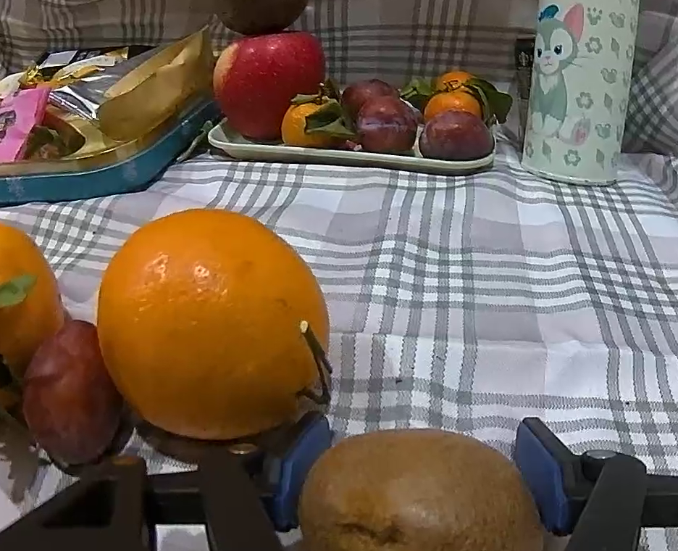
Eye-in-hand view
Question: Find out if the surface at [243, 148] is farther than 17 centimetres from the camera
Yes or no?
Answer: Yes.

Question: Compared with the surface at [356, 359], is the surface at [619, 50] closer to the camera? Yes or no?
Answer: No.

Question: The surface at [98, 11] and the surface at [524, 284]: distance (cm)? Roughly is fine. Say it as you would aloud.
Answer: Forty-seven centimetres.

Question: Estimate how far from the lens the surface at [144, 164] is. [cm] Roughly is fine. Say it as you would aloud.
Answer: Thirty-one centimetres.

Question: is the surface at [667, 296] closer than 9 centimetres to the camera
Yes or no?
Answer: No.

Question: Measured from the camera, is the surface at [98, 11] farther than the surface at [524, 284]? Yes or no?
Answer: Yes.

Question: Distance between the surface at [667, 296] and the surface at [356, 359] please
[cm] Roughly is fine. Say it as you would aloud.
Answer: Fifteen centimetres.

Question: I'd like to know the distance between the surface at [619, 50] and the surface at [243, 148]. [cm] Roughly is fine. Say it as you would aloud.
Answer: Twenty-four centimetres.

